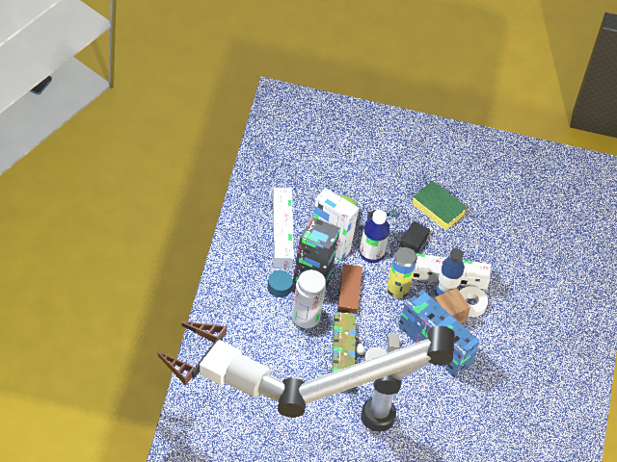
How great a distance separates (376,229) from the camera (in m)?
4.360

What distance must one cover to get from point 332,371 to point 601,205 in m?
0.831

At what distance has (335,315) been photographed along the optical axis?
4.308 meters

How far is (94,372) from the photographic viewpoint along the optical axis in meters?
4.973

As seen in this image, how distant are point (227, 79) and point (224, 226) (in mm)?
1210

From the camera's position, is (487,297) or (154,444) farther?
(487,297)

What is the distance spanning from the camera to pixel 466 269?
4.417 metres

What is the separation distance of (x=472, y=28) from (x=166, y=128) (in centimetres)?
101.1

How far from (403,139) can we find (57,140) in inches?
46.62

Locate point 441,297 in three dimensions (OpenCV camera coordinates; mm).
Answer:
(297, 150, 4339)

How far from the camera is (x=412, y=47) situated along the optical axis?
18.844 ft

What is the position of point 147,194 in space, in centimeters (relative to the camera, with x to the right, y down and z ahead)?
(-44.2, -10.0, 532.6)

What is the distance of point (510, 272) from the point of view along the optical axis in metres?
4.473

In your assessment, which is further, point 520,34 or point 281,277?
point 520,34

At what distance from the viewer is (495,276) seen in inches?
175.66

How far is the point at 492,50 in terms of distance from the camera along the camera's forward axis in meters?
5.768

